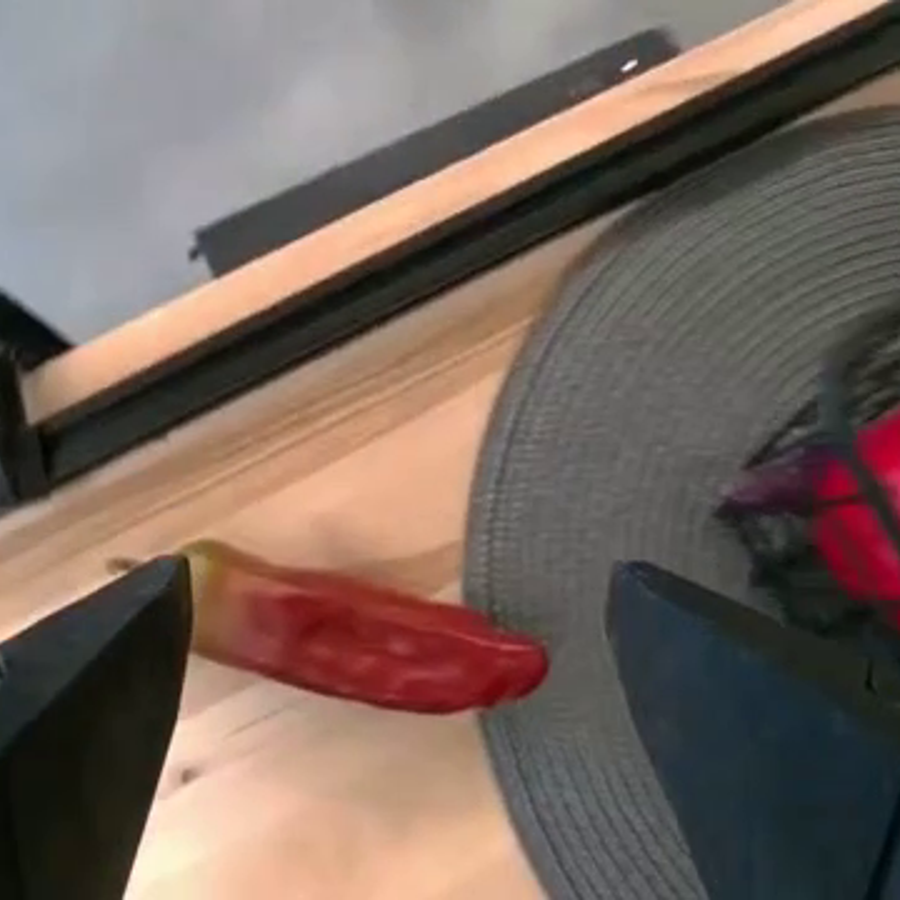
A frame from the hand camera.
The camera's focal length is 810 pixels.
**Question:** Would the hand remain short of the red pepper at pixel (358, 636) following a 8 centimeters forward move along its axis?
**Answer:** Yes.

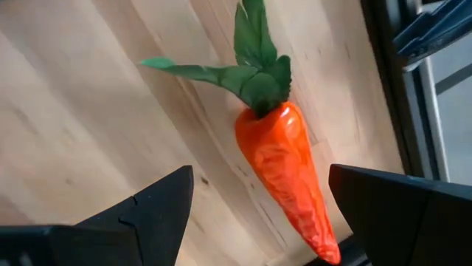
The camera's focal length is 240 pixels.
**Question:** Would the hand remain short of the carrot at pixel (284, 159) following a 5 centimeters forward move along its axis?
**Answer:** No.

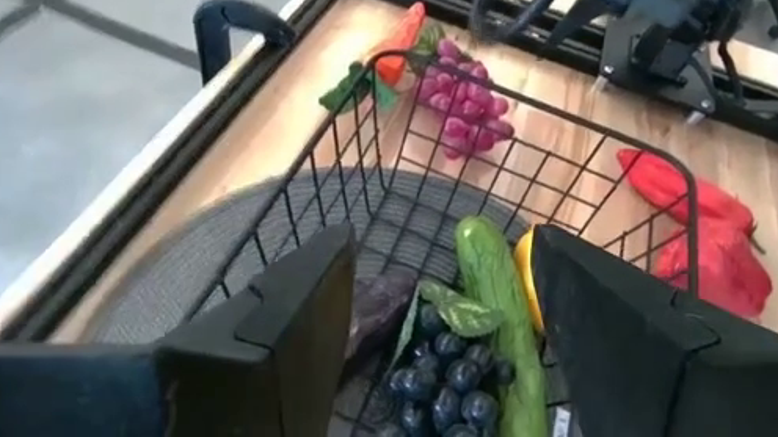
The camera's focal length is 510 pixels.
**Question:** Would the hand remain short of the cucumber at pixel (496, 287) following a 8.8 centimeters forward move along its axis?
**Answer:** Yes.

